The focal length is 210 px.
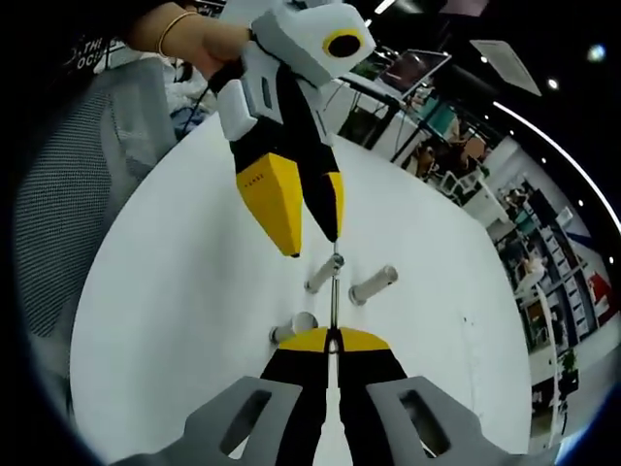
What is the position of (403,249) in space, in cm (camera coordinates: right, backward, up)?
(14.1, -34.3, -2.2)

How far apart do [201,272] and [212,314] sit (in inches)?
1.72

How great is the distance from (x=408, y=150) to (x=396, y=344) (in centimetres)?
206.7

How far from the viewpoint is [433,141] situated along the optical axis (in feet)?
6.79

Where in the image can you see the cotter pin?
(335,292)

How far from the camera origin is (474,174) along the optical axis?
8.872 ft

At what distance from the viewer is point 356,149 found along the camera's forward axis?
513mm

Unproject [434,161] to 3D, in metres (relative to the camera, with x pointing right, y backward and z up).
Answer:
(1.234, -1.938, 0.835)

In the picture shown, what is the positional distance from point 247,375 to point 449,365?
0.30m

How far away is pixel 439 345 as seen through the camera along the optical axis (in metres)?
0.25

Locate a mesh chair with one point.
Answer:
(87,194)

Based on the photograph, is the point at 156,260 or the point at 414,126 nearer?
the point at 156,260

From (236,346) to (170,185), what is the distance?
0.696 ft

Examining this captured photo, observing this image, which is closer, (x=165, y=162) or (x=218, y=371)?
(x=218, y=371)

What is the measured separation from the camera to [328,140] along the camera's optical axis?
143 millimetres

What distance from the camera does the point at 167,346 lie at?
119 mm

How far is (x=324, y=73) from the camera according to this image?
0.389 ft

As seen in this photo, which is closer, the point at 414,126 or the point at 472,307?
the point at 472,307

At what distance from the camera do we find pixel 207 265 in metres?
0.18
